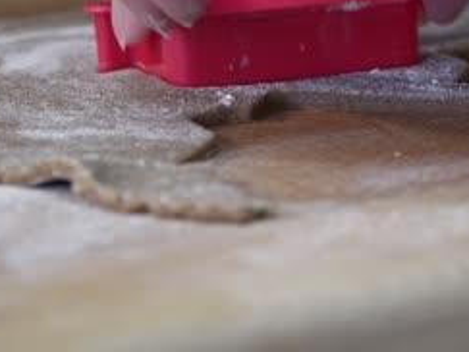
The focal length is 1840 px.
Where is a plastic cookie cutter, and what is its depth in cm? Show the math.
Location: (273, 33)
Opposite edges: (99, 49), (419, 18)
Size in pixels = √((419 - 99)² + (49 - 18)²) = 321 px
True size ≈ 7.5 cm
Distance from the camera = focal length × true size / size in pixels = 1840 × 7.5 / 321 = 43.0 cm
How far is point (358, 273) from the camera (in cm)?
31.3
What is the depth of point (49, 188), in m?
0.355
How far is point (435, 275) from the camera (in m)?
0.314
